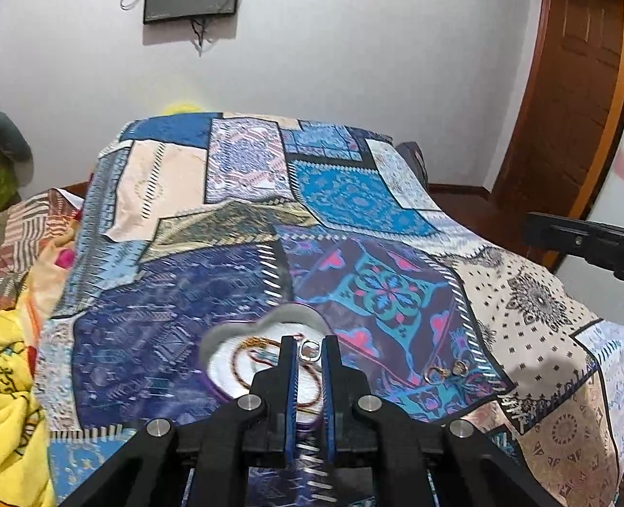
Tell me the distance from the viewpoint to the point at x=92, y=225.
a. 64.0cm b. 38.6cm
b
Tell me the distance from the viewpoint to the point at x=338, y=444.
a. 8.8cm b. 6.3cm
b
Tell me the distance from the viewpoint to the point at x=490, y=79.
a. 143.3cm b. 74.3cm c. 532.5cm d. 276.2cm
a
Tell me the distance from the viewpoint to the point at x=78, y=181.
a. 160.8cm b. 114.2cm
b
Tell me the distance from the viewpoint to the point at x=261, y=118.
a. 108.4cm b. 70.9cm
b
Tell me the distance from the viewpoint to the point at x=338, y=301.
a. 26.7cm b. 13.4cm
a
